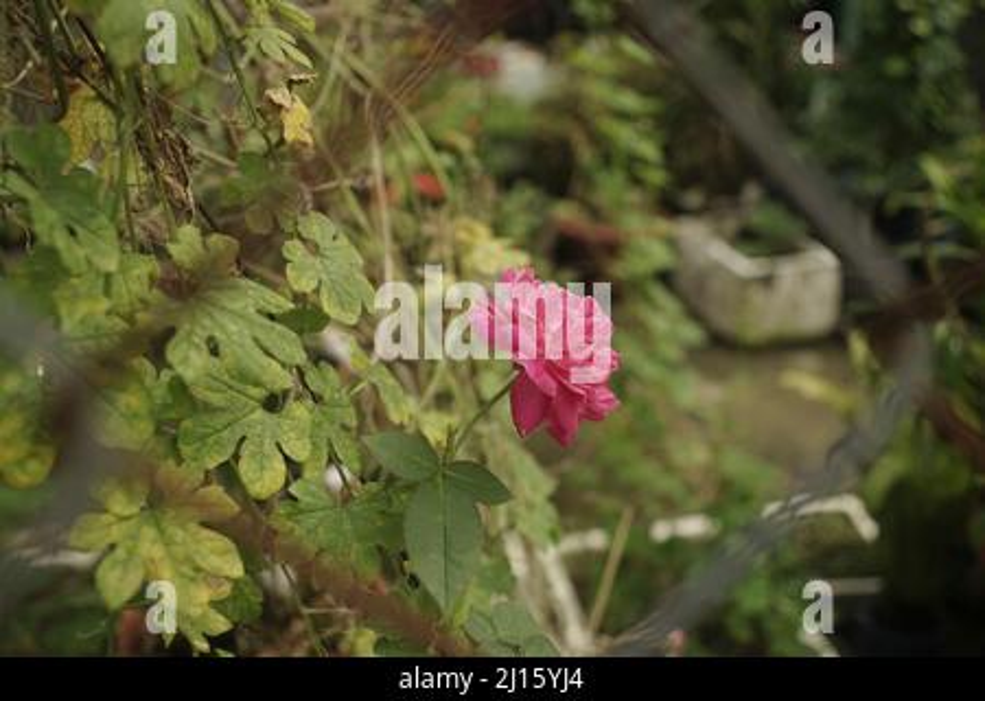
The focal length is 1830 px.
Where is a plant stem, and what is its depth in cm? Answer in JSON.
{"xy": [480, 415], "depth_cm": 81.1}
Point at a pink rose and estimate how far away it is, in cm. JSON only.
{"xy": [550, 353], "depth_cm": 76.3}
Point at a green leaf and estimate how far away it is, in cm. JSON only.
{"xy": [167, 555], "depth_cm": 74.3}
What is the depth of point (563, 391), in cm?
77.1
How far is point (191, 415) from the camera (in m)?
0.76
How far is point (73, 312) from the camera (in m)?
0.68
